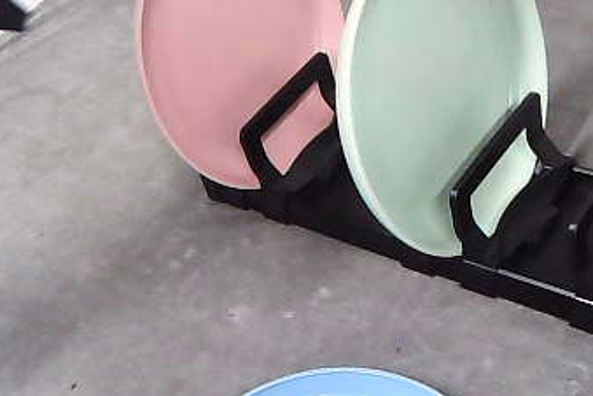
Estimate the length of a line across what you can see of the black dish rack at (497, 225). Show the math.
Physical span: about 13.1 cm
Opposite edges: (474, 290), (540, 106)
Apparent span = sqrt((540 - 474)^2 + (290 - 106)^2) = 195 px
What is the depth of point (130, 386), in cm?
54.3
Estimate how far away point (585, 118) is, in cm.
59.0
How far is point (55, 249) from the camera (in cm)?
66.3
